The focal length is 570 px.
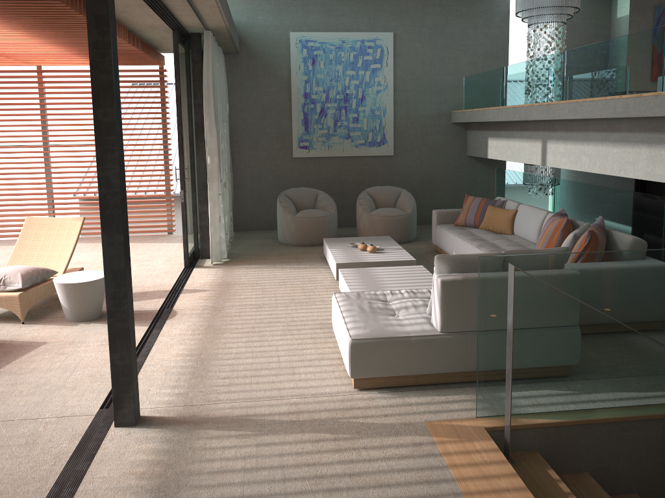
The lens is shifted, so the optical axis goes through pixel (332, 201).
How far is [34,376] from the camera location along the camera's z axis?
4132 millimetres

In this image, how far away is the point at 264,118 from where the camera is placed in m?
9.54

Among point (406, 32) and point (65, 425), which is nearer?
point (65, 425)

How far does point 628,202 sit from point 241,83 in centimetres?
601

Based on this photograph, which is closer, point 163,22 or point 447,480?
point 447,480

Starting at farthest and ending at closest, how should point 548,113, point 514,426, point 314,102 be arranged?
point 314,102 > point 548,113 > point 514,426

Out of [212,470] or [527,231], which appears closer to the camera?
[212,470]

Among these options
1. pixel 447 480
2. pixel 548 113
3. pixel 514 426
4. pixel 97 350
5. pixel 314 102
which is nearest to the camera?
pixel 447 480

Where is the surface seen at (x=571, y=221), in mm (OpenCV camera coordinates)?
(2433, 209, 5834)

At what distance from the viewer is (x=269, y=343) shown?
15.2 ft

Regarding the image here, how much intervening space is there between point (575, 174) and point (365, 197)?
12.0ft

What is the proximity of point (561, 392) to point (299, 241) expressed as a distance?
17.3 feet

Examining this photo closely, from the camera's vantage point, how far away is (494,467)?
2910mm

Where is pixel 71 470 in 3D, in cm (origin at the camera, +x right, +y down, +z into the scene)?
(-134, 138, 294)

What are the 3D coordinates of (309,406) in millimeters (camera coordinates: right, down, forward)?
(-144, 1286, 3576)

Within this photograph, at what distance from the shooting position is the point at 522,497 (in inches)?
105

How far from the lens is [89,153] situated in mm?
17157

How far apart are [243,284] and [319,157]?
150 inches

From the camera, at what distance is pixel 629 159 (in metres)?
5.49

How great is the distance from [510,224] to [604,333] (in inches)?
143

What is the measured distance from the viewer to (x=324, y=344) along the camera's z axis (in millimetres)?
4595

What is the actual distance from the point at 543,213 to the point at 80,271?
4904 millimetres

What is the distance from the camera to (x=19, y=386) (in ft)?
13.1
